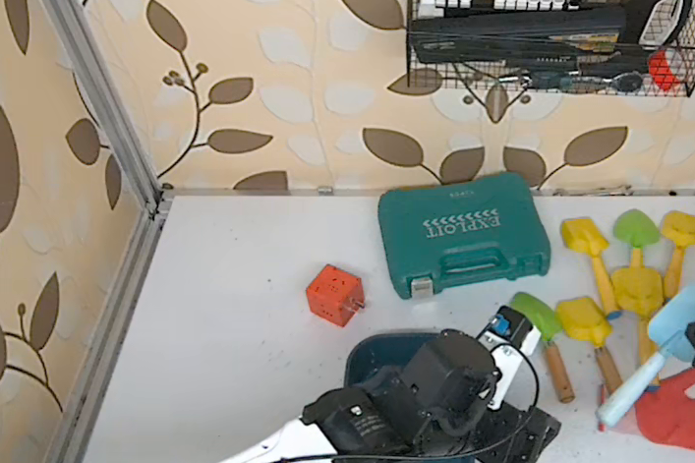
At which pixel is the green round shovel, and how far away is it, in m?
(545, 317), 1.051 m
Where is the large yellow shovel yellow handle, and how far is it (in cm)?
(638, 292), 105.3 cm
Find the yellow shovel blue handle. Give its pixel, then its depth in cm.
(580, 234), 115.5 cm
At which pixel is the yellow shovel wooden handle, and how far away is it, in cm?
(683, 231), 115.5 cm
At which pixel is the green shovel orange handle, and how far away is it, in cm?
(633, 228), 117.2 cm
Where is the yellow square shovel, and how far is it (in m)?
(582, 321), 1.026 m
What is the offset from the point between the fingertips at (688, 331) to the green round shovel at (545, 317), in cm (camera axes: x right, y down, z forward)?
-13.2, 0.0, 23.2
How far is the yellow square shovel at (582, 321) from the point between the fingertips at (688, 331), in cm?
22.2
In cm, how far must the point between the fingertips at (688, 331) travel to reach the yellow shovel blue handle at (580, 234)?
36.3
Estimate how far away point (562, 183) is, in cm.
125.4
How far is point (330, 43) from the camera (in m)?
1.04
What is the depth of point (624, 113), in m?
1.14
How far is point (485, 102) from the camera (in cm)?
113.1
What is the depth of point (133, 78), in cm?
109.5
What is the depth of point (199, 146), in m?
1.20
